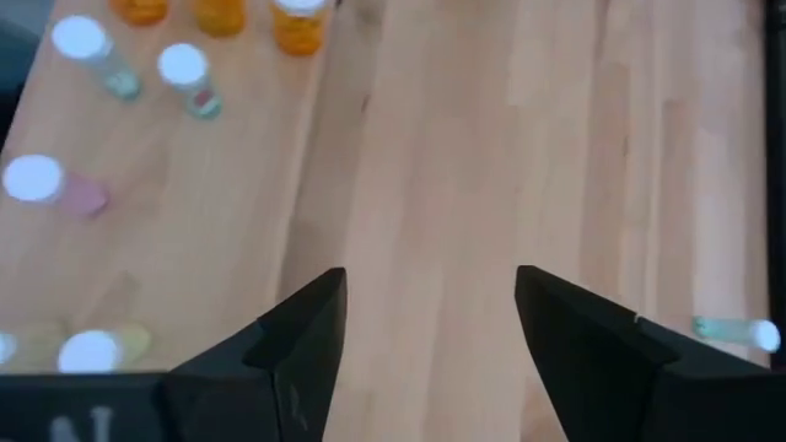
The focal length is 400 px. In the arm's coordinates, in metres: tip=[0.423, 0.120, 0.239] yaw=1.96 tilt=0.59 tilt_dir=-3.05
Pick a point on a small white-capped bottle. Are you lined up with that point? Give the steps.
Small white-capped bottle: at (184, 66)
Going straight down, the gripper lands at: (351, 295)
Gap right in the picture: about -0.117 m
Gap up in the picture: about 0.134 m
Picture right, in the arm's axes = (cos(yaw), sin(yaw)) = (cos(1.96), sin(1.96)) = (-0.379, 0.925)
Picture up, in the arm's axes = (-sin(yaw), cos(yaw)) = (-0.925, -0.379)
Move = gap right * picture right + gap up * picture up = -0.117 * (-0.379, 0.925) + 0.134 * (-0.925, -0.379) = (-0.080, -0.159) m
Target = tip + move = (0.423, 0.120) + (-0.080, -0.159) = (0.343, -0.039) m
Length of the move = sqrt((-0.080)^2 + (-0.159)^2) = 0.178 m
Lined up (within 0.02 m)? 0.178 >= 0.02, so no
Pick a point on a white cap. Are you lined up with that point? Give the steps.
White cap: at (33, 176)
Going straight down, the gripper lands at: (351, 295)
Gap right in the picture: about -0.186 m
Gap up in the picture: about 0.060 m
Picture right, in the arm's axes = (cos(yaw), sin(yaw)) = (cos(1.96), sin(1.96)) = (-0.379, 0.925)
Picture up, in the arm's axes = (-sin(yaw), cos(yaw)) = (-0.925, -0.379)
Move = gap right * picture right + gap up * picture up = -0.186 * (-0.379, 0.925) + 0.060 * (-0.925, -0.379) = (0.015, -0.195) m
Target = tip + move = (0.423, 0.120) + (0.015, -0.195) = (0.438, -0.075) m
Length of the move = sqrt(0.015^2 + (-0.195)^2) = 0.196 m
Lined up (within 0.02 m)? 0.196 >= 0.02, so no
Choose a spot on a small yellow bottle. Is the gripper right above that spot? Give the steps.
Small yellow bottle: at (310, 22)
Going straight down, the gripper lands at: (351, 295)
Gap right in the picture: about -0.044 m
Gap up in the picture: about 0.189 m
Picture right, in the arm's axes = (cos(yaw), sin(yaw)) = (cos(1.96), sin(1.96)) = (-0.379, 0.925)
Picture up, in the arm's axes = (-sin(yaw), cos(yaw)) = (-0.925, -0.379)
Move = gap right * picture right + gap up * picture up = -0.044 * (-0.379, 0.925) + 0.189 * (-0.925, -0.379) = (-0.158, -0.112) m
Target = tip + move = (0.423, 0.120) + (-0.158, -0.112) = (0.265, 0.008) m
Length of the move = sqrt((-0.158)^2 + (-0.112)^2) = 0.194 m
Lined up (within 0.02 m)? 0.194 >= 0.02, so no
